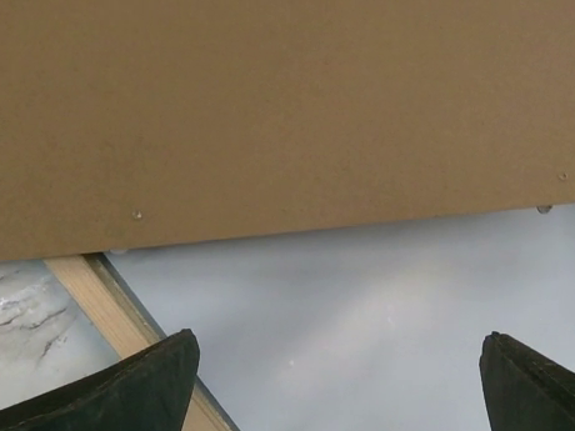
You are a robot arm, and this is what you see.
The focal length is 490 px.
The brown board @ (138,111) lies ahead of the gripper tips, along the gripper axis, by 10.8 cm.
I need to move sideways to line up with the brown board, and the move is 8.9 cm left.
